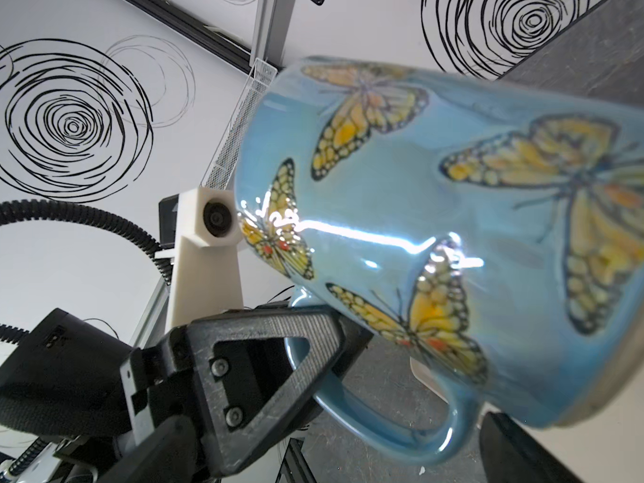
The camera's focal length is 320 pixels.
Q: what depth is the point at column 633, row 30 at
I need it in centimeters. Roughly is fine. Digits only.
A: 33
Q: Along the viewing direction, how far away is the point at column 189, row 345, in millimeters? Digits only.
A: 155
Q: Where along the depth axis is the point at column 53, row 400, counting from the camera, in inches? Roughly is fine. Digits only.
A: 7
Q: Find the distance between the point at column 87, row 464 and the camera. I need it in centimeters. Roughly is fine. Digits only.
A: 21
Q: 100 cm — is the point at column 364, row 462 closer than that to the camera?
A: Yep
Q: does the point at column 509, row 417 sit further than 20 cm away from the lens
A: Nope
